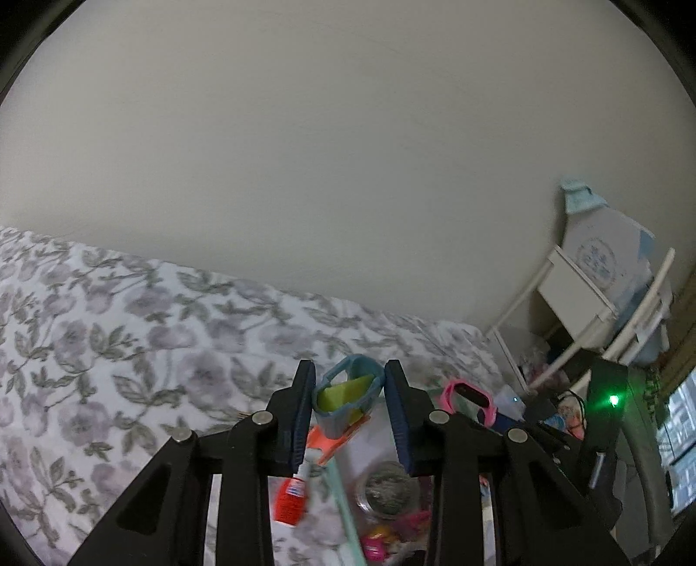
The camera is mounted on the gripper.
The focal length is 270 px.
Prompt: red tube visible? Answer yes or no.
Response: Yes.

